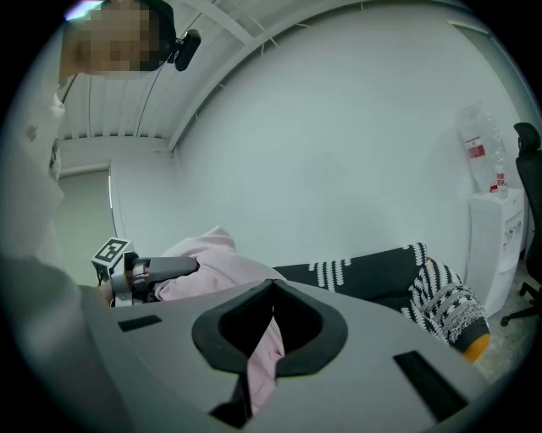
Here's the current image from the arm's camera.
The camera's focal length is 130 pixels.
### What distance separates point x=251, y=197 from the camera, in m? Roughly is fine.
1.12 m

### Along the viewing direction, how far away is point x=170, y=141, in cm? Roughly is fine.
152 cm

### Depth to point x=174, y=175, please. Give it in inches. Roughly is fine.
67 in

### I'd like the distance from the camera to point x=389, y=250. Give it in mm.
639 mm

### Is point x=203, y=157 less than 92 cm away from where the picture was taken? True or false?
false

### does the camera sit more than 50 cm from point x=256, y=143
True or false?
true

